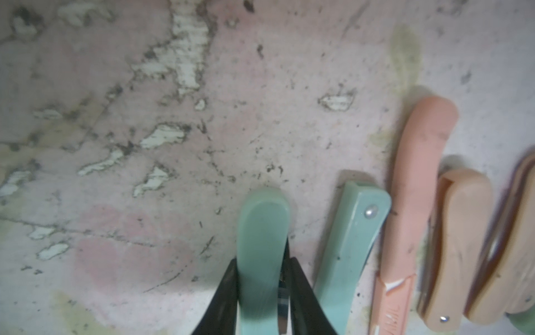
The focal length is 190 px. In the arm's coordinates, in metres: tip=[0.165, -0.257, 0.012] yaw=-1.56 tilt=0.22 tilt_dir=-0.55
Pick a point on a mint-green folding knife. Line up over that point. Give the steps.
Mint-green folding knife: pixel (263, 217)
Spot straight below the gripper: (264, 270)
Offset right in the image ≈ -0.001 m
Offset up in the image ≈ 0.031 m
Image right, in the arm's axes = (cos(yaw), sin(yaw)) = (cos(-1.56), sin(-1.56)) = (0.011, -1.000)
Image up, in the arm's axes = (-sin(yaw), cos(yaw)) = (1.000, 0.011)
Move = offset right × image right + offset up × image up = -0.001 × (0.011, -1.000) + 0.031 × (1.000, 0.011) = (0.031, 0.001) m
Target = tip + move = (0.165, -0.257) + (0.031, 0.001) = (0.196, -0.256) m
Length of the move = √(0.031² + 0.001²) = 0.031 m
Lined up before the move (within 0.02 m)? 0.031 ≥ 0.02, so no
